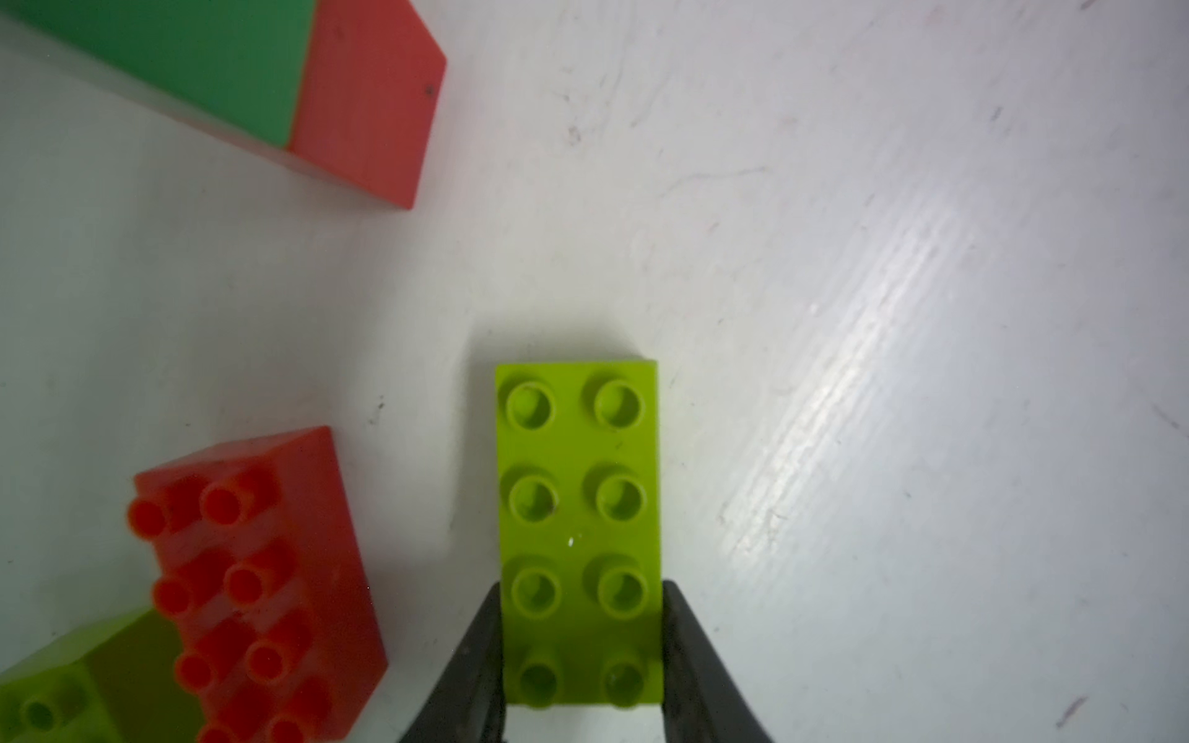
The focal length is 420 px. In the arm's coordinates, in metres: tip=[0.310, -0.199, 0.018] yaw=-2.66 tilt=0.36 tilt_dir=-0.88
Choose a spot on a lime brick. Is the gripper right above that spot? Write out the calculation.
Lime brick: at (579, 500)
Spot straight below the gripper: (589, 601)
Gap right in the picture ≈ -0.001 m
Gap up in the picture ≈ 0.026 m
Picture right, in the arm's axes = (cos(yaw), sin(yaw)) = (cos(-2.66), sin(-2.66)) = (-0.886, -0.463)
Picture up, in the arm's axes = (-sin(yaw), cos(yaw)) = (0.463, -0.886)
Move = gap right × picture right + gap up × picture up = -0.001 × (-0.886, -0.463) + 0.026 × (0.463, -0.886) = (0.013, -0.023) m
Target = tip + move = (0.310, -0.199) + (0.013, -0.023) = (0.323, -0.222) m
Length of the move = √(0.013² + (-0.023)²) = 0.026 m
Lined up (within 0.02 m)? 0.026 ≥ 0.02, so no
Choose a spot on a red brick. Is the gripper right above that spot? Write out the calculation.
Red brick: at (256, 579)
Spot straight below the gripper: (589, 601)
Gap right in the picture ≈ -0.070 m
Gap up in the picture ≈ 0.008 m
Picture right, in the arm's axes = (cos(yaw), sin(yaw)) = (cos(-2.66), sin(-2.66)) = (-0.886, -0.463)
Picture up, in the arm's axes = (-sin(yaw), cos(yaw)) = (0.463, -0.886)
Move = gap right × picture right + gap up × picture up = -0.070 × (-0.886, -0.463) + 0.008 × (0.463, -0.886) = (0.066, 0.025) m
Target = tip + move = (0.310, -0.199) + (0.066, 0.025) = (0.376, -0.174) m
Length of the move = √(0.066² + 0.025²) = 0.071 m
Lined up (within 0.02 m)? 0.071 ≥ 0.02, so no
